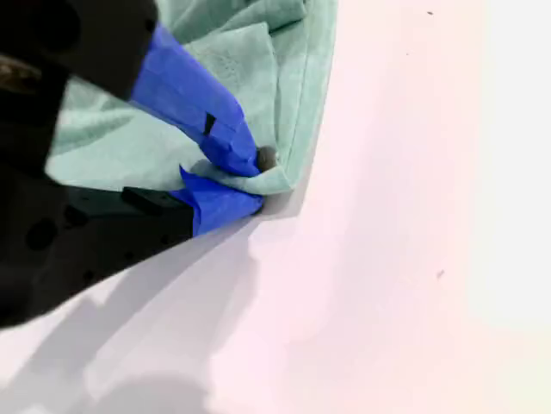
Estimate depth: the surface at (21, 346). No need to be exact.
15 cm
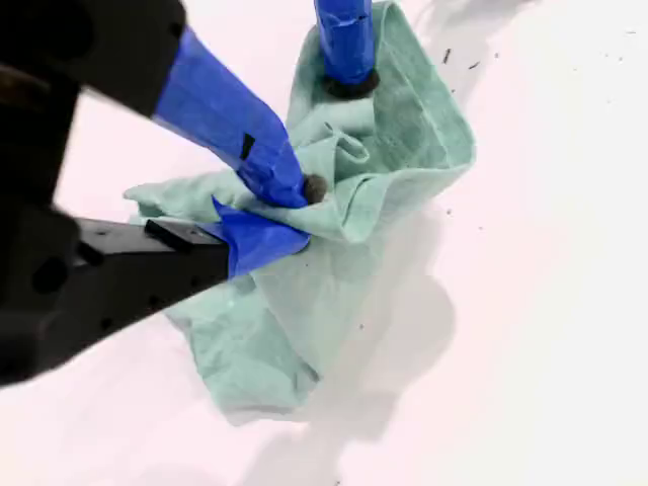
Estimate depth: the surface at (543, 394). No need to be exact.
18 cm
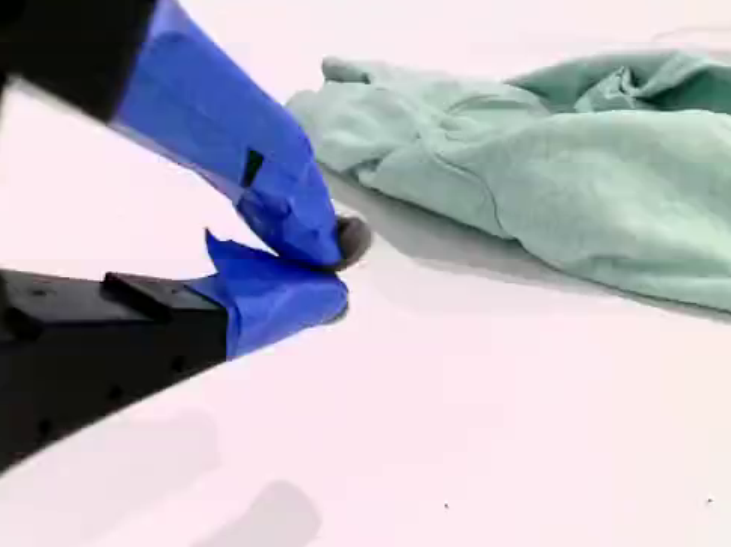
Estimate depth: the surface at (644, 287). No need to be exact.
20 cm
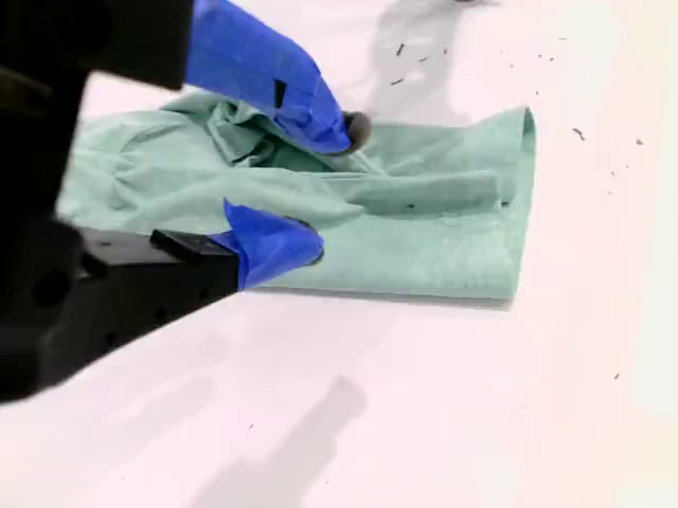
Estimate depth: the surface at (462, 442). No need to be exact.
18 cm
